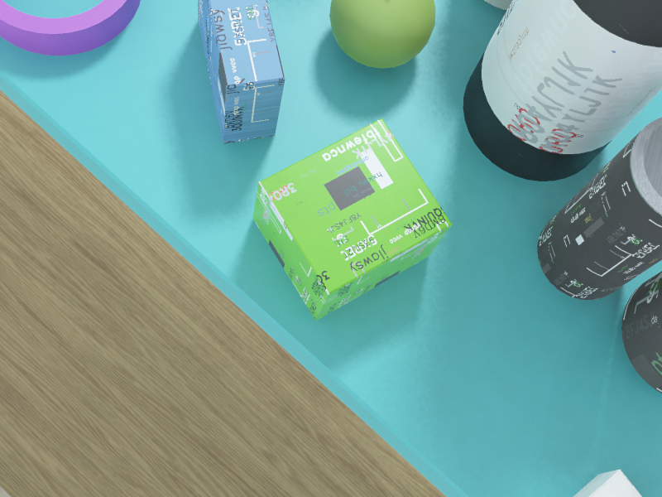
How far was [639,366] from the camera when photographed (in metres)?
0.528

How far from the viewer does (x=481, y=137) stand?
22.01 inches

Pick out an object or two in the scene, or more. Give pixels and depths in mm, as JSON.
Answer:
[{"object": "box", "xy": [348, 218], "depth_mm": 486}]

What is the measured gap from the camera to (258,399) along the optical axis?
140.3 cm

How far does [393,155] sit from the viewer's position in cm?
50.0

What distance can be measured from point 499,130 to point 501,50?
0.051 meters

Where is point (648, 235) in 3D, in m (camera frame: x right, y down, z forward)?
(0.144, -0.006, 0.446)

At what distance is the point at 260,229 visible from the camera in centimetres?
53.5

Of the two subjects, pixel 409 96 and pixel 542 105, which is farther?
pixel 409 96

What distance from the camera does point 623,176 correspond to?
438mm

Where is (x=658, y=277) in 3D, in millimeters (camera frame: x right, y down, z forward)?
(173, 15, 518)

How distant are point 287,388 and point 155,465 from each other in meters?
0.214

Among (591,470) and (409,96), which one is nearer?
(591,470)

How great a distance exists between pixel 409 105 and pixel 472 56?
0.053 m

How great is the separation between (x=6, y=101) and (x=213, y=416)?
1.890 feet

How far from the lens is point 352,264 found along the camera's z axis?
0.479 metres

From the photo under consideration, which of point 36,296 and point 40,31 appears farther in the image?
point 36,296

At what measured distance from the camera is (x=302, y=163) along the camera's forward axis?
1.615 ft
